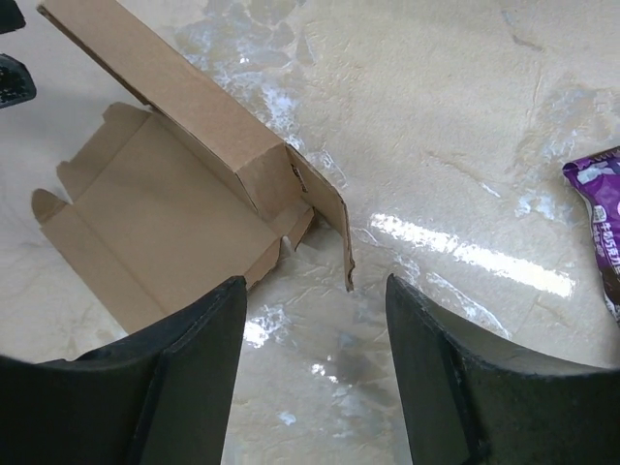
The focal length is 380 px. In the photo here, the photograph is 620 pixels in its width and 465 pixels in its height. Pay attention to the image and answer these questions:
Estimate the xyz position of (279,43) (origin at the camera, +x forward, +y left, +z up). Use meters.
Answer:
(0.235, 0.024, 0.121)

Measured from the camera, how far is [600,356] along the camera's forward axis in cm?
18.4

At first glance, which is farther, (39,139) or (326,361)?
(39,139)

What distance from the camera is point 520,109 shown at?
0.669 ft

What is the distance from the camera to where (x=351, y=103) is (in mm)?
222

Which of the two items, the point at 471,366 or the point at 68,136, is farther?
the point at 68,136

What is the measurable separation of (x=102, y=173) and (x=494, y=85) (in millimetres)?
245

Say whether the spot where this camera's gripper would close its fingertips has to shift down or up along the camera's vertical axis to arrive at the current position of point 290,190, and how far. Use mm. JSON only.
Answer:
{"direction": "up", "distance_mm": 40}

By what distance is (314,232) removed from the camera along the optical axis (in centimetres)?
21.7

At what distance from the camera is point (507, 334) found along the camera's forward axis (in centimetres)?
19.2

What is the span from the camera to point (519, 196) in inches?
7.83

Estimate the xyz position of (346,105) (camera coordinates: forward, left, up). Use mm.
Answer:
(222, -17, 78)

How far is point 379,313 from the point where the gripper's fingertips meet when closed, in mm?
69

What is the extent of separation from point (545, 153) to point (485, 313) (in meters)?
0.09

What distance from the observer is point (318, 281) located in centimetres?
21.3

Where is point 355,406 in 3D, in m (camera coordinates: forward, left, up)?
(0.202, -0.020, -0.090)

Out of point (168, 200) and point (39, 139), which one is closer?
point (168, 200)

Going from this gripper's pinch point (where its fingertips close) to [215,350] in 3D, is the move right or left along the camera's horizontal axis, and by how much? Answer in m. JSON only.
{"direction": "left", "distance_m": 0.027}

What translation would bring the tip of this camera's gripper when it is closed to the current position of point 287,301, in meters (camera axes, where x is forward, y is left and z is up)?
(0.066, 0.016, -0.018)

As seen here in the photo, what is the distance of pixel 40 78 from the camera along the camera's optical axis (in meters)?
0.27

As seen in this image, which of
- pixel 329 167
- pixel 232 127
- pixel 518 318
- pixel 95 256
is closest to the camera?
pixel 232 127

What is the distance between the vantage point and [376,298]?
207 mm

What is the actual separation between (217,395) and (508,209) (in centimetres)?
16.9

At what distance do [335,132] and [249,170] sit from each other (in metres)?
0.10

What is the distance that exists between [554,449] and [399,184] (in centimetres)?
17.3

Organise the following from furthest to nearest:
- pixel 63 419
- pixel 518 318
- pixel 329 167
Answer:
pixel 329 167, pixel 518 318, pixel 63 419

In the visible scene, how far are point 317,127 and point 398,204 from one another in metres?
0.07
